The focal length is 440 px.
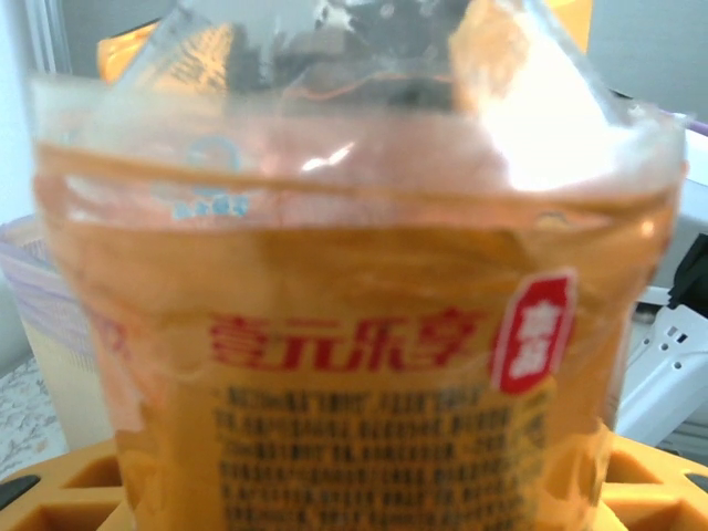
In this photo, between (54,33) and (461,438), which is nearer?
(461,438)

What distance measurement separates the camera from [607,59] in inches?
22.82

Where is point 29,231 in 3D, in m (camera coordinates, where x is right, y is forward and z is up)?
(-0.344, 0.463, 0.037)

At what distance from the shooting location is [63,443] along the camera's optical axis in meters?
0.570

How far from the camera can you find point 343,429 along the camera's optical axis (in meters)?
0.041

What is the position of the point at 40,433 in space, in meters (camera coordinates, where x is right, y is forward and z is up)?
(-0.417, 0.582, -0.226)

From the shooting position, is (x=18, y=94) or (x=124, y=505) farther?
(x=18, y=94)

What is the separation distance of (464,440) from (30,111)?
89.5 centimetres

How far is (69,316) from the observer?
379 mm

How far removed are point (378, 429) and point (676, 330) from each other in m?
0.409

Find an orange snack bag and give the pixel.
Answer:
[354,332]

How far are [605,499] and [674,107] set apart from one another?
713mm

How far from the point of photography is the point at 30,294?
0.391 meters

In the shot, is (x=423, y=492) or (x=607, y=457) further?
(x=607, y=457)

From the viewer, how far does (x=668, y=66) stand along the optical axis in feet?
1.872

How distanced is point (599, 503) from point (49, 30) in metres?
0.876

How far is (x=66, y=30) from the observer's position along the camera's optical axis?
696 millimetres

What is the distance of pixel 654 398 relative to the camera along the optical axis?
0.343 metres
